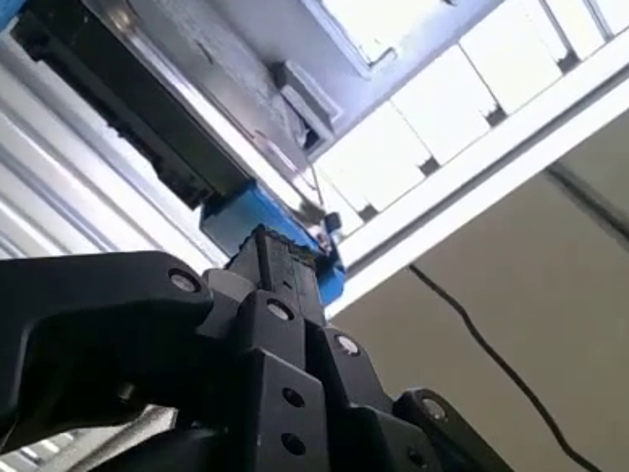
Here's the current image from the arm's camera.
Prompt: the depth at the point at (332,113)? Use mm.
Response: 312

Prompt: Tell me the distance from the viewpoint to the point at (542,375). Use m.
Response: 1.382

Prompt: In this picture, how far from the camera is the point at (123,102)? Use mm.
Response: 155

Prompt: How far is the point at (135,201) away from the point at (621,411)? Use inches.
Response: 54.7

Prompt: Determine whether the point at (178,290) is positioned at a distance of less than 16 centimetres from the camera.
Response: yes

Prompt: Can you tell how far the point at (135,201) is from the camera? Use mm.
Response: 333

